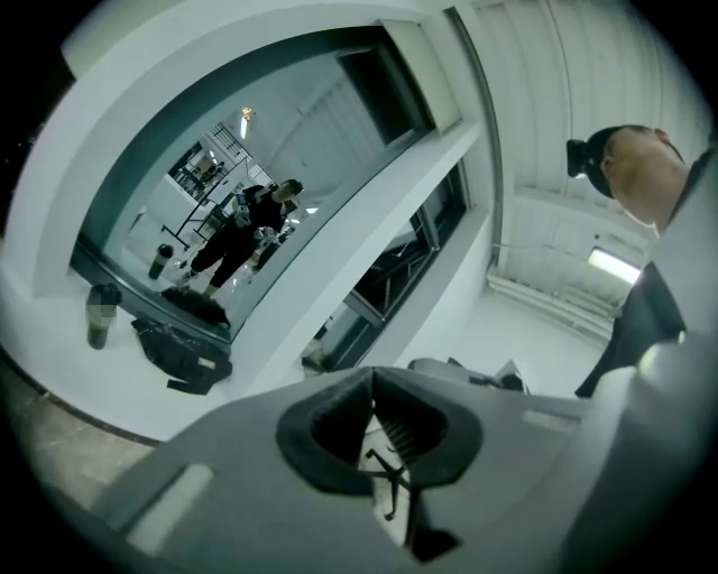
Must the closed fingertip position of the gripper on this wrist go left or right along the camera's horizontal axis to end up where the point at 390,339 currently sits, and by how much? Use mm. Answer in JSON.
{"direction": "right", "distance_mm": 176}

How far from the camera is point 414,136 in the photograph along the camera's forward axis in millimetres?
1024

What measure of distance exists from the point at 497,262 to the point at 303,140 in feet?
12.780

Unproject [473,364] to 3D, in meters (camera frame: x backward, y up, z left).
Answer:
(-1.898, -1.084, -1.449)

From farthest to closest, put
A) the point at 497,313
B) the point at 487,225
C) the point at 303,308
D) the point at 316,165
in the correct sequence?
the point at 316,165, the point at 497,313, the point at 487,225, the point at 303,308

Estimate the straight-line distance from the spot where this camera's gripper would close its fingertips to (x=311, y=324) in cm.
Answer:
46.0

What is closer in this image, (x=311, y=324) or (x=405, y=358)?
(x=311, y=324)

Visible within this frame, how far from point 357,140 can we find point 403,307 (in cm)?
239.8

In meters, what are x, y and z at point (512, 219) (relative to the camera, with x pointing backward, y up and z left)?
(-1.305, 0.649, -1.462)

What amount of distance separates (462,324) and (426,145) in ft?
7.112

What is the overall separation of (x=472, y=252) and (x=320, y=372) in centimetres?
155.5

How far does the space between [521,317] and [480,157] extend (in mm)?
2137

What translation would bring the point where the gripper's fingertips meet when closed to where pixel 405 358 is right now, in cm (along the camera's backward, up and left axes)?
(-104.1, -48.8, -28.4)

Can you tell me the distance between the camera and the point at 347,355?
4.041 feet

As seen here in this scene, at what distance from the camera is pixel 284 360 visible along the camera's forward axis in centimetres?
49.9

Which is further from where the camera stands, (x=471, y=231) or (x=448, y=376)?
(x=471, y=231)

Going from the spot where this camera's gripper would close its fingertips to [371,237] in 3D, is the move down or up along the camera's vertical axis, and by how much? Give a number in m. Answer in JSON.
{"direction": "up", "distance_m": 0.213}

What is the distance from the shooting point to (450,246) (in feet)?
4.395

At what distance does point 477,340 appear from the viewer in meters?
2.041

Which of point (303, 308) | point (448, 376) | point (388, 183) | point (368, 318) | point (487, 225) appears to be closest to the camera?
point (448, 376)

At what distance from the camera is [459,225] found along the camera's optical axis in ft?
4.598

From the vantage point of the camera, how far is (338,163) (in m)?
2.652

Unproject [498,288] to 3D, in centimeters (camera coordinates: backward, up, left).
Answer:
(-200.8, -6.6, -186.9)

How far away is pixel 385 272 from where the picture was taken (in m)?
1.424

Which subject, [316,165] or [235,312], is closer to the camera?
[235,312]

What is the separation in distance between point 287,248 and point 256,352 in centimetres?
57.1

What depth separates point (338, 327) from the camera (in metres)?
1.401
